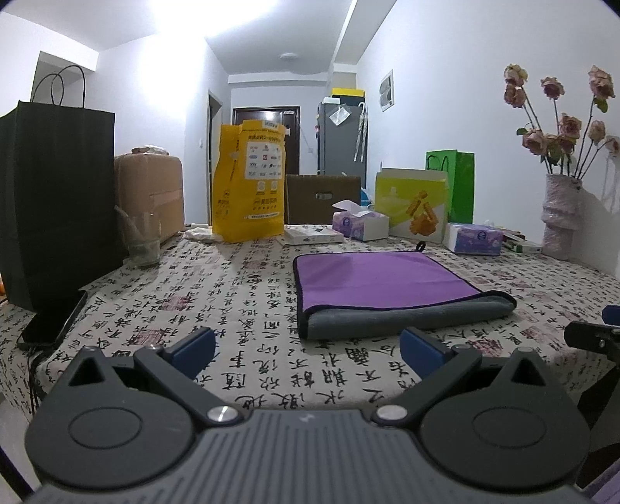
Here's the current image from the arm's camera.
Given point (289, 77) and point (399, 405), the farther one from the lens is point (289, 77).
The depth of point (423, 25) is 1.359 m.
The camera is separated from point (389, 457) by 0.044 m.
The distance separating point (423, 25) and point (389, 457) is roughly 2.212 m.
The camera depth at point (446, 108) is 1.358 m.
